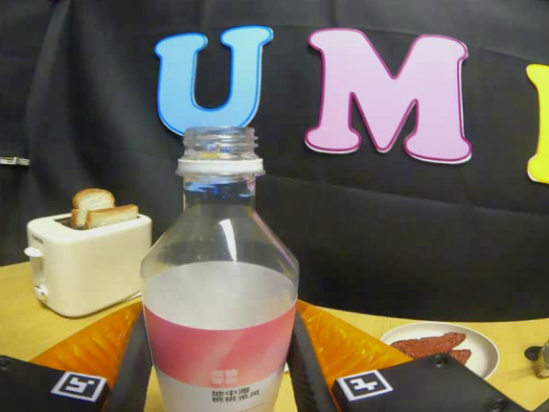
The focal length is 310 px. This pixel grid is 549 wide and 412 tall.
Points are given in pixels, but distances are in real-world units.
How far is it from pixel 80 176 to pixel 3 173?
1.125 ft

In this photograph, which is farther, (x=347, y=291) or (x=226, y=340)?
(x=347, y=291)

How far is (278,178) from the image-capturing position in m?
0.655

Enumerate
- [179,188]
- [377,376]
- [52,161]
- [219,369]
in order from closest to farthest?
1. [377,376]
2. [219,369]
3. [179,188]
4. [52,161]

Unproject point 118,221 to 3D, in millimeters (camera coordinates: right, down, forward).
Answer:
(-256, 35, 474)

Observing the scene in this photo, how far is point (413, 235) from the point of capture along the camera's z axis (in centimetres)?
58.1

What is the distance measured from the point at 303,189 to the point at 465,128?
36.5 cm

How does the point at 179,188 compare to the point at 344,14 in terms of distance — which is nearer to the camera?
the point at 344,14

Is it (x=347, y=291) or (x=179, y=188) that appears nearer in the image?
(x=347, y=291)

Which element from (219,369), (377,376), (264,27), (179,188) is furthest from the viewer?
(179,188)

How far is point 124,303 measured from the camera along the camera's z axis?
0.486 m

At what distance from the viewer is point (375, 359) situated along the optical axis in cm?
9.7

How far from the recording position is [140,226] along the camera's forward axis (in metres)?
0.506

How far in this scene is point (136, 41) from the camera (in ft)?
2.395

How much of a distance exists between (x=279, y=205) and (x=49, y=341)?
0.519m

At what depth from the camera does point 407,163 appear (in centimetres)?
56.8

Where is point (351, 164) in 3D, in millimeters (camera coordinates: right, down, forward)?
(153, -90, 602)

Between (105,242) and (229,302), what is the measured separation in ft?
1.364

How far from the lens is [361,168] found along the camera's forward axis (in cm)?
59.7

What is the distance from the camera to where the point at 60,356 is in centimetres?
8.1

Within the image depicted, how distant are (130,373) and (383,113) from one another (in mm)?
612

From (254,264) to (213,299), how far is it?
0.019 m

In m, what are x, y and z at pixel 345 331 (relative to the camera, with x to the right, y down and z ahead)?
(0.031, 0.060, 0.120)
